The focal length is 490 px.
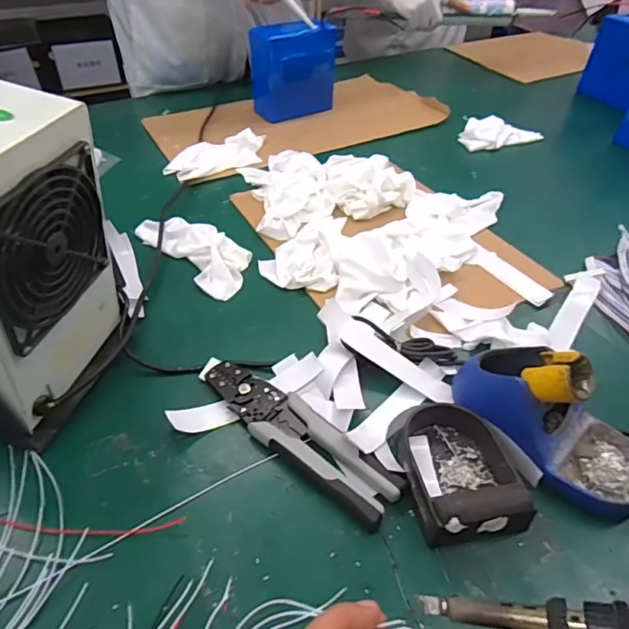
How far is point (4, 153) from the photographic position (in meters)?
0.282

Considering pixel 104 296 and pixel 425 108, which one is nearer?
pixel 104 296

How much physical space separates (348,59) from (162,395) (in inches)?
46.92

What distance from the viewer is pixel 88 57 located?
2.200m

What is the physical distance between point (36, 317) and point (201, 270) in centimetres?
24.1

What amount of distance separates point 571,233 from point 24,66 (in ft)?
7.760

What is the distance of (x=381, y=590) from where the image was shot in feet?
1.089

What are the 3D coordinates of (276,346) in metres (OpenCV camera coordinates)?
(-0.038, 0.031, 0.481)

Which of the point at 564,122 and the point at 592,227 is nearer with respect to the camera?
the point at 592,227

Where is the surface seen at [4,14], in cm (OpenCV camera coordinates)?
(-133.3, -129.0, 202.4)

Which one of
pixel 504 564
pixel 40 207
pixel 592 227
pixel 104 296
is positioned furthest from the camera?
pixel 592 227

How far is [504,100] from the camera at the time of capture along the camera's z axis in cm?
103.1

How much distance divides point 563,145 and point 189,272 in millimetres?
658

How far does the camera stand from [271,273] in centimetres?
56.5

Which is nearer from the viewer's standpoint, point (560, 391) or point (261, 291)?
point (560, 391)

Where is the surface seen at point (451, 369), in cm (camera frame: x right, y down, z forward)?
(12.6, 5.0, 45.8)

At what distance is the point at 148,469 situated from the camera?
0.389 meters

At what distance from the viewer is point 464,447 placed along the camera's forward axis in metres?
0.408

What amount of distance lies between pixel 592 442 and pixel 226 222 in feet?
1.567

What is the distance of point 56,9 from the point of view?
2169mm

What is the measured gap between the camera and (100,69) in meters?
2.239

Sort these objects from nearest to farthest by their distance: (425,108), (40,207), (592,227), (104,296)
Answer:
(40,207), (104,296), (592,227), (425,108)

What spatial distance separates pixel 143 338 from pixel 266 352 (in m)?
0.126
